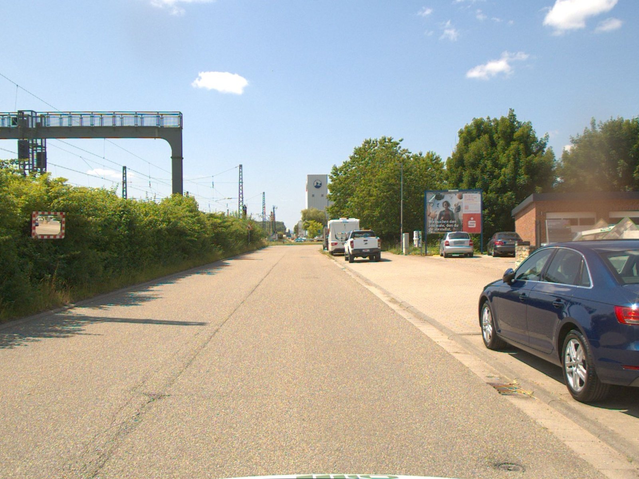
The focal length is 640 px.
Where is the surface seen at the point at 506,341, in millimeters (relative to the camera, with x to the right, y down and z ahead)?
(2503, 1310, 8683)

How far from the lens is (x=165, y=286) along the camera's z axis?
19.2 m

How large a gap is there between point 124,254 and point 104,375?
13188 millimetres

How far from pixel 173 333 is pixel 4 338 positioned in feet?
7.88

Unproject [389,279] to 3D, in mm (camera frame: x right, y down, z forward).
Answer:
(2419, 1318, 22408)

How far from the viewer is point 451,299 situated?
15068 mm

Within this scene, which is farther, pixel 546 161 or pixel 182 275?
pixel 546 161

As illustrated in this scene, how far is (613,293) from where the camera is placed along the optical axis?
18.6 feet

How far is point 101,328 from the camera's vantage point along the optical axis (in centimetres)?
1050

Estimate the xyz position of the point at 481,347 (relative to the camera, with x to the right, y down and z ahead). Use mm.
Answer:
(2192, 1403, 8780)

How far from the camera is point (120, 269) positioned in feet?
63.4

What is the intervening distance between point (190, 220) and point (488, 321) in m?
23.0

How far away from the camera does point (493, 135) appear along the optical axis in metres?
48.6

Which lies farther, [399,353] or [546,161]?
[546,161]

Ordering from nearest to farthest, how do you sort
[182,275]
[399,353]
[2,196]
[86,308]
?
1. [399,353]
2. [2,196]
3. [86,308]
4. [182,275]

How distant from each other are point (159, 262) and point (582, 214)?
2386cm

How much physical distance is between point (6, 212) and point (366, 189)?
151 ft

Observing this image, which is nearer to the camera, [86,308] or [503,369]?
[503,369]

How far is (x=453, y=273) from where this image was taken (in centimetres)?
2341

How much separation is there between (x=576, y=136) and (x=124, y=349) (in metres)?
44.7

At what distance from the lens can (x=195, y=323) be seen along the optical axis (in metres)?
11.2

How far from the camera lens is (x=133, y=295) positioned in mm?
16100

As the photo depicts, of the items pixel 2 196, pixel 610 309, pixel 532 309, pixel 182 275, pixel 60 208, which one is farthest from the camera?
pixel 182 275
